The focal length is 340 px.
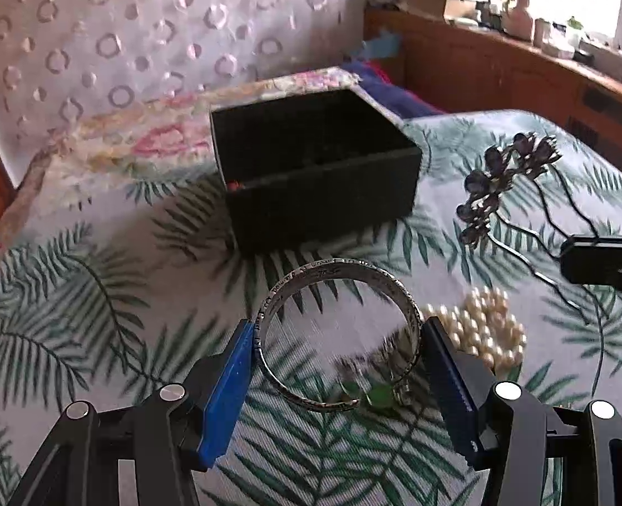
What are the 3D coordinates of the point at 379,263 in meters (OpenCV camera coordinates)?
(0.043, 0.007, 0.214)

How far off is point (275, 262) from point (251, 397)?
0.090 m

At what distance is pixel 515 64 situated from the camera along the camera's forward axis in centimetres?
109.1

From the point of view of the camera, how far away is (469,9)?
4.306 ft

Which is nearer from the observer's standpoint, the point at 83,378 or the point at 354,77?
the point at 83,378

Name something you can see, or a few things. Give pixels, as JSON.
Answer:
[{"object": "cluttered wooden window ledge", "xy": [536, 43]}, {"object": "open black box", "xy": [314, 163]}, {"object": "silver bangle", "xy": [336, 275]}, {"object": "pearl bracelet", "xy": [480, 325]}]

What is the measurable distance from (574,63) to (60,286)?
1.653m

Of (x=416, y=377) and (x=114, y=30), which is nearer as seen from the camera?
(x=416, y=377)

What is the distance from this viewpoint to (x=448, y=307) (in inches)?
7.39

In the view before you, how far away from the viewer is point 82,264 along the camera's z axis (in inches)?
8.97

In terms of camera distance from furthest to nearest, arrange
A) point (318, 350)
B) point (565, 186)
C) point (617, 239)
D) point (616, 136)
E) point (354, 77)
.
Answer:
1. point (354, 77)
2. point (616, 136)
3. point (565, 186)
4. point (318, 350)
5. point (617, 239)

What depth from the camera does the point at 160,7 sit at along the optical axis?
4.544ft

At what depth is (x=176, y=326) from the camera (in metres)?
0.189

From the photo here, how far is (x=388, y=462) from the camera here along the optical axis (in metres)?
0.132

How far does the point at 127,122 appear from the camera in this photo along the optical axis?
3.654 feet

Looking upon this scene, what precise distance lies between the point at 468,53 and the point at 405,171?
1.550 meters

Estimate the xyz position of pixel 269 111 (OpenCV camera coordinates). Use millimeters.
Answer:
(-37, -121, 277)

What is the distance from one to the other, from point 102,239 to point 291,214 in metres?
0.168
